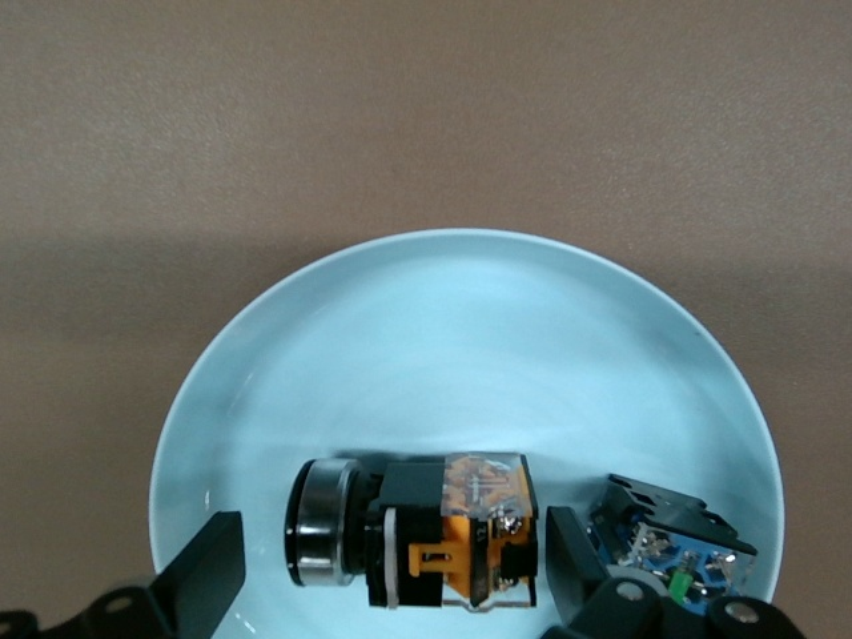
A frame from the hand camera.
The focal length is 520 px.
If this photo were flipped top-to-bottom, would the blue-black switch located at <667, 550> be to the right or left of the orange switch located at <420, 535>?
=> right
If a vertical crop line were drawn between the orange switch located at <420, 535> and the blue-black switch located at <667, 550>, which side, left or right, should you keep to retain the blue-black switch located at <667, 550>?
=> right
